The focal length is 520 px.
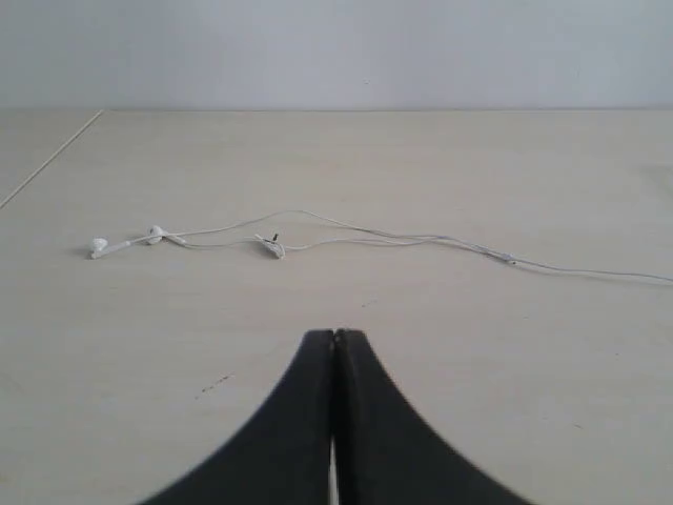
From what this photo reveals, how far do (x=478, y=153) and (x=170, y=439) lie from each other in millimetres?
424

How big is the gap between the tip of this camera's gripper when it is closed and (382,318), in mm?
253

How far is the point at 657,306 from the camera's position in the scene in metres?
0.371

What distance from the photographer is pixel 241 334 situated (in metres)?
0.361

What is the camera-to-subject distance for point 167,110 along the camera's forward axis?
69.5cm

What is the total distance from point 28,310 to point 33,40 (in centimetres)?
42.2

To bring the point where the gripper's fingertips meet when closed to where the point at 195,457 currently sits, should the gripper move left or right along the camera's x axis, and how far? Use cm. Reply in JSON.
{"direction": "left", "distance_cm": 7.8}

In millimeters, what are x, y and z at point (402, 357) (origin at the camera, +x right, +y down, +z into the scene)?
(44, 84, 339)

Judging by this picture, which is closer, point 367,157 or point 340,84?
point 367,157

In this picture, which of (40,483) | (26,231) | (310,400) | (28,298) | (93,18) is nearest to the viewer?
(310,400)

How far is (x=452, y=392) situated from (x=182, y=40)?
53.0cm

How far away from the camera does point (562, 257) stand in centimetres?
41.9

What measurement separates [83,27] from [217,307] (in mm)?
452

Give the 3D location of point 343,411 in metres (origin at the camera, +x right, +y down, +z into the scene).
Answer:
(0.002, 0.032, 0.092)

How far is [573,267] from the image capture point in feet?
1.337

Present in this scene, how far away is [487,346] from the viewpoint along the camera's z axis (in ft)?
1.132

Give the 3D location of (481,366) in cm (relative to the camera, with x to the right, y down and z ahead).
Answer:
(9.3, 8.8, 33.2)

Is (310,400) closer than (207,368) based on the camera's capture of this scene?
Yes

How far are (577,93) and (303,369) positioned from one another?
0.667 metres

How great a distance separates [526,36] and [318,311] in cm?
44.2

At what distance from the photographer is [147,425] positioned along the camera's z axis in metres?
0.304

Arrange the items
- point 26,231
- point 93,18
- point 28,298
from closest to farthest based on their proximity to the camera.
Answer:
point 28,298 → point 26,231 → point 93,18

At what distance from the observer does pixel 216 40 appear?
25.12 inches

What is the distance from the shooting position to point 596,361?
1.092ft

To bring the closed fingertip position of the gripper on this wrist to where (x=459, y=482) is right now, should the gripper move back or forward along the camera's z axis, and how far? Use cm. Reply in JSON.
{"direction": "back", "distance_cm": 5.6}

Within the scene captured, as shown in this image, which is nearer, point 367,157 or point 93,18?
point 367,157

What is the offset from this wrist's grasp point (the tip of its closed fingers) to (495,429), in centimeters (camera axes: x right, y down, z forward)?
(9.0, 8.2, 17.6)
